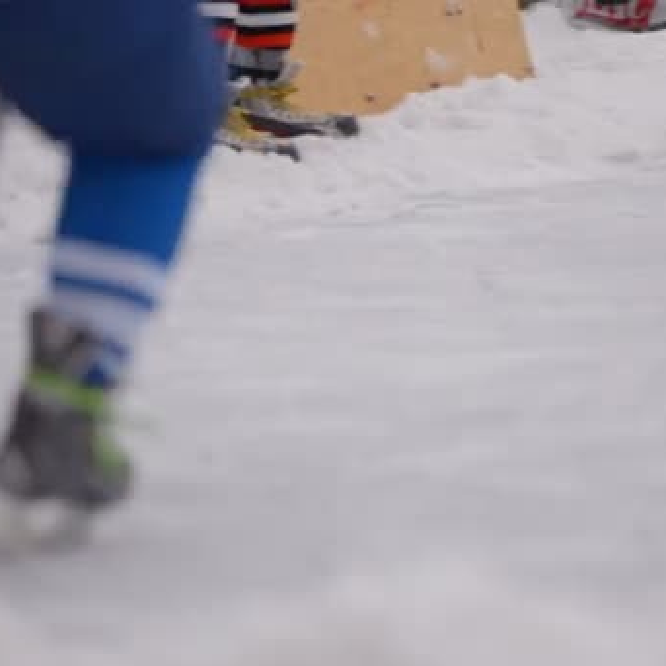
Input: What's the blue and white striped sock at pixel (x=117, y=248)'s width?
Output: about 0.15 m
